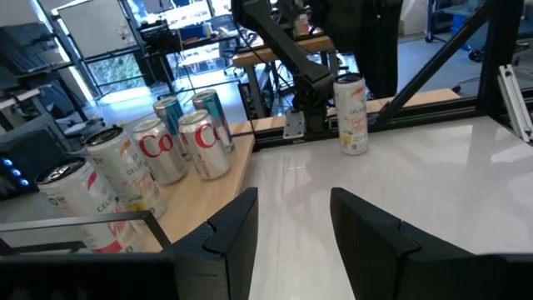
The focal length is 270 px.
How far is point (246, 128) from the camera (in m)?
0.747
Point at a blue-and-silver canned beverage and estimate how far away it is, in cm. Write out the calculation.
Position in the image: (206, 101)
Edges: (202, 92), (228, 152)
Apparent size = √((228 - 202)² + (152 - 92)²) = 65 px
Real size ≈ 13.6 cm
Distance from the camera = focal length × real size / apparent size = 270 × 13.6 / 65 = 56.5 cm
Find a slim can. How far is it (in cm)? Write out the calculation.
Position in the image: (348, 84)
Edges: (348, 73), (353, 154)
Apparent size = √((353 - 348)² + (154 - 73)²) = 81 px
Real size ≈ 15.7 cm
Distance from the camera = focal length × real size / apparent size = 270 × 15.7 / 81 = 52.3 cm
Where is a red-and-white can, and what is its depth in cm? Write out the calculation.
Position in the image: (152, 137)
Edges: (143, 121), (175, 181)
Apparent size = √((175 - 143)² + (181 - 121)²) = 68 px
Real size ≈ 12.9 cm
Distance from the camera = focal length × real size / apparent size = 270 × 12.9 / 68 = 51.2 cm
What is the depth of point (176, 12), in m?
3.346
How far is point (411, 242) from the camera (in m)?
0.063
